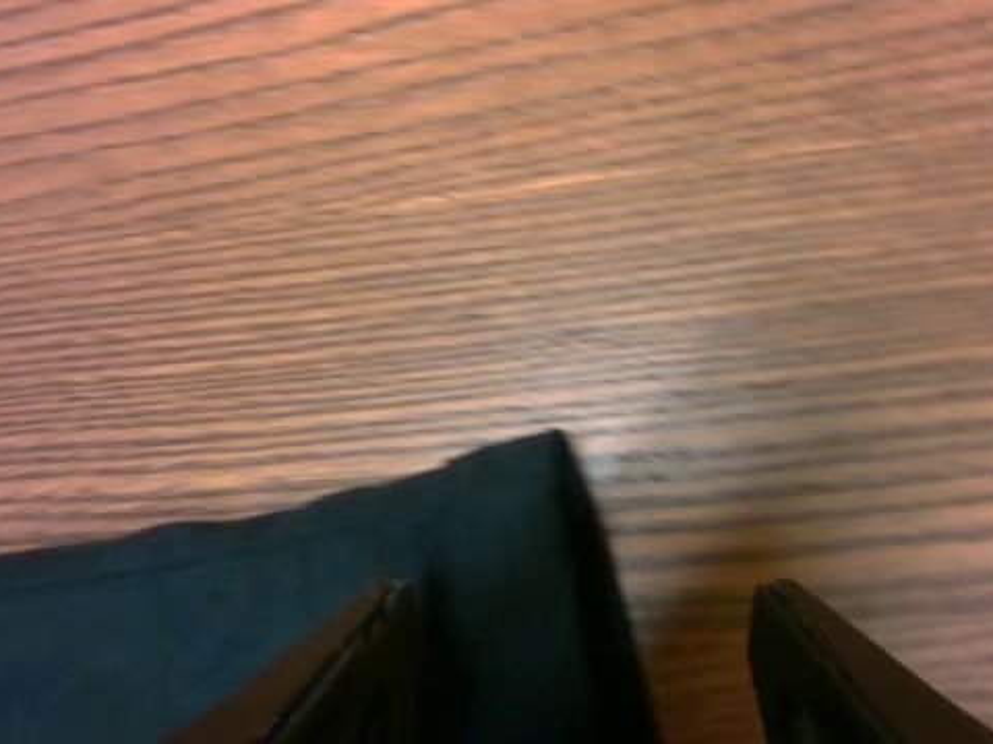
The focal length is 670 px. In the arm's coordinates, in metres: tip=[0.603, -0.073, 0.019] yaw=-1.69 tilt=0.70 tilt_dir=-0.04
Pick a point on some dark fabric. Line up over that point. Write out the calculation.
Dark fabric: pixel (94, 639)
Where the gripper would land: (589, 604)
Gap right in the image ≈ -0.093 m
Gap up in the image ≈ -0.008 m
Image right, in the arm's axes = (cos(yaw), sin(yaw)) = (cos(-1.69), sin(-1.69)) = (-0.119, -0.993)
Image up, in the arm's axes = (-sin(yaw), cos(yaw)) = (0.993, -0.119)
Move = gap right · image right + gap up · image up = -0.093 · (-0.119, -0.993) + (-0.008) · (0.993, -0.119) = (0.003, 0.093) m
New position = tip + move = (0.603, -0.073) + (0.003, 0.093) = (0.606, 0.020) m
Length of the move = √(0.003² + 0.093²) = 0.093 m
Lined up already (within 0.02 m)? 0.093 ≥ 0.02, so no
